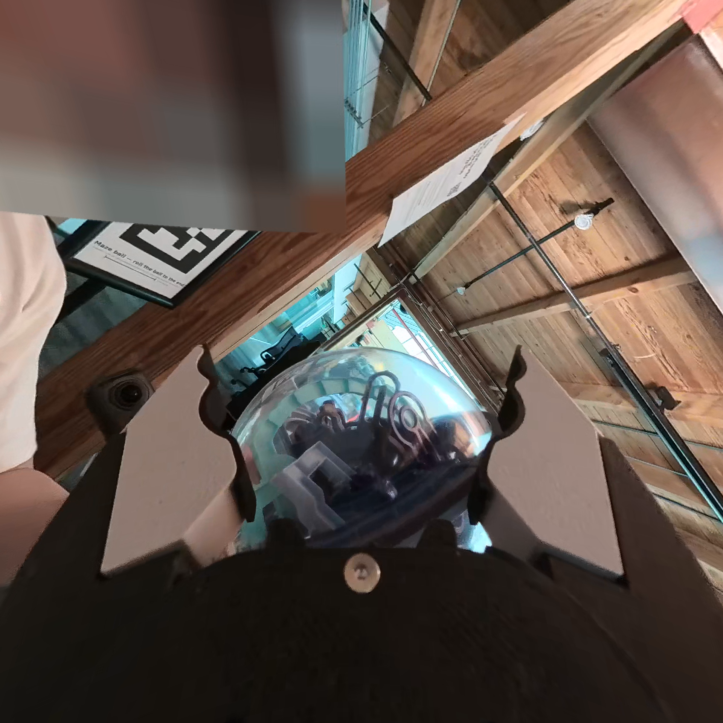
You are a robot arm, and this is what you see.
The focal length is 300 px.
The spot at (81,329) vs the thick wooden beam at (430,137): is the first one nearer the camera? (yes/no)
no
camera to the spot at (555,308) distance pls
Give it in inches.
about 117.3 inches
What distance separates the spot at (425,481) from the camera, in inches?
about 4.9 inches
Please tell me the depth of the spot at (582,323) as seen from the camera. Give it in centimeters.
about 319.3 centimeters
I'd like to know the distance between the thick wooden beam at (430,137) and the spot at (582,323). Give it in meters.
about 3.220 meters
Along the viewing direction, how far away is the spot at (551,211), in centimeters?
about 267.2 centimeters
